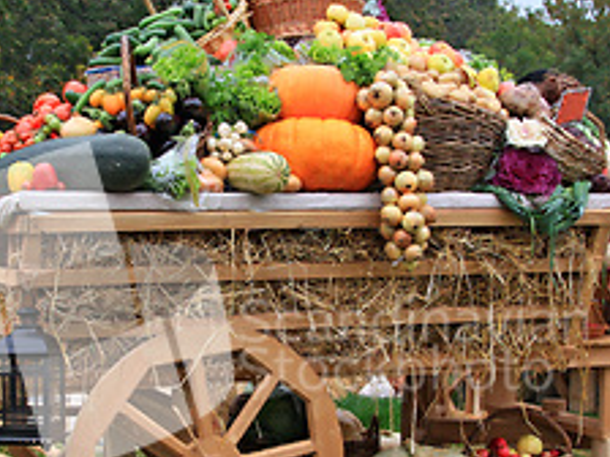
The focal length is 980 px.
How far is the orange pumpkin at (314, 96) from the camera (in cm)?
401.6
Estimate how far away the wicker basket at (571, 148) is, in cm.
438.3
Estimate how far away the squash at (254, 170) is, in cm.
376.4
